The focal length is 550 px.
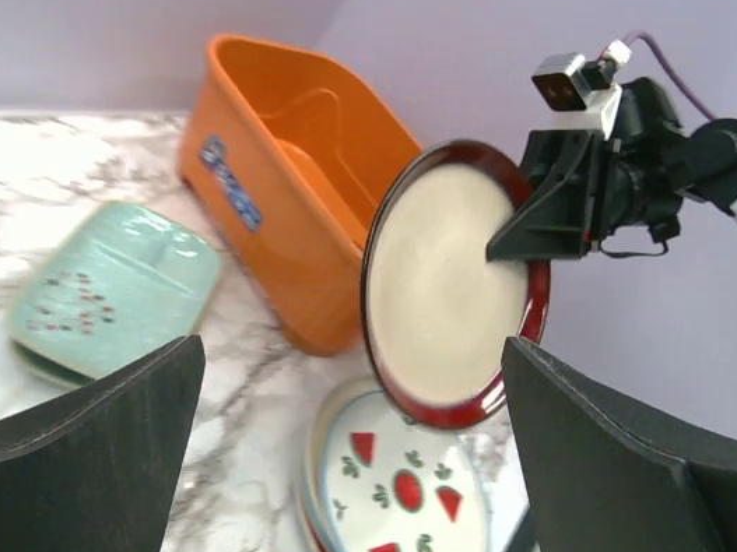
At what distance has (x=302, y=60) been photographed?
739mm

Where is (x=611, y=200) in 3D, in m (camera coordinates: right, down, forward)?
(0.195, -0.060, 0.435)

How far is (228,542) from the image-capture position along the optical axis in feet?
1.45

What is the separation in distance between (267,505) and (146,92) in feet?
1.80

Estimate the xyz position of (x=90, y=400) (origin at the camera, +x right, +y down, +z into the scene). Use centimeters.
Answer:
(-5.1, 2.3, 9.9)

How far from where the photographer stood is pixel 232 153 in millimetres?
589

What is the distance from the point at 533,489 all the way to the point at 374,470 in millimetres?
407

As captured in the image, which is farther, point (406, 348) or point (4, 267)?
point (4, 267)

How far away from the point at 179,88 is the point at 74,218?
0.28m

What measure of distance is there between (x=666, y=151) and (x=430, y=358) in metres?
0.26

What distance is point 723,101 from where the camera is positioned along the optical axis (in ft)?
2.04

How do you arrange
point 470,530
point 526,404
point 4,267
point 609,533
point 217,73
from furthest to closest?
point 217,73
point 470,530
point 4,267
point 526,404
point 609,533

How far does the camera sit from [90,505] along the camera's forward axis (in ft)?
0.30

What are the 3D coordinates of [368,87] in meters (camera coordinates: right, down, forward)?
(0.000, -0.270, 0.786)

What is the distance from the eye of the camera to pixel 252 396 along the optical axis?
1.797 ft

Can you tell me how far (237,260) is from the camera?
25.90 inches

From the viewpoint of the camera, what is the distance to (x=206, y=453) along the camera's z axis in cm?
48.2

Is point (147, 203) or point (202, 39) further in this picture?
point (202, 39)

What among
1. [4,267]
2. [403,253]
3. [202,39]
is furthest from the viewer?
[202,39]

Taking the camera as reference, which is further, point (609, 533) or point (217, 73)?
point (217, 73)

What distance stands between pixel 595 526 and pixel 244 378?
19.66 inches

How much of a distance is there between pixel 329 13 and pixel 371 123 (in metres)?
0.20

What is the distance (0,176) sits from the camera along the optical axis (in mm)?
543
